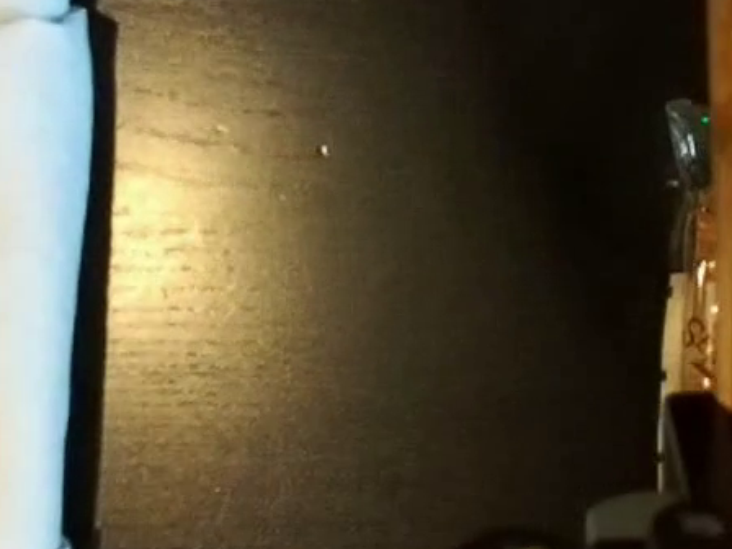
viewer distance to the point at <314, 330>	0.341 m.
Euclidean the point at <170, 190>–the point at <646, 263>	0.131 m.
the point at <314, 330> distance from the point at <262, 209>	0.036 m.
